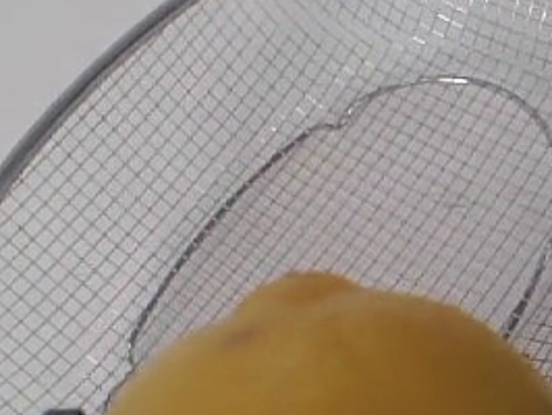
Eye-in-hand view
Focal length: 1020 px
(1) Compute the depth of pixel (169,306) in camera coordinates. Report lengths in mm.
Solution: 400 millimetres
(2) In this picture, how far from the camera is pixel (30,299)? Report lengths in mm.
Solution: 391 millimetres
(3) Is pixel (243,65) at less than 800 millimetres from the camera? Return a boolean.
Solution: True
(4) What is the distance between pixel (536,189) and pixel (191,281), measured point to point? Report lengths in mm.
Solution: 138 millimetres
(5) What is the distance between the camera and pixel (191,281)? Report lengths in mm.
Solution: 404 millimetres
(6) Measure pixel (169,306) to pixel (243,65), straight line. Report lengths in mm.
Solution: 102 millimetres
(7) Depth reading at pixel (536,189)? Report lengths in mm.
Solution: 373 millimetres
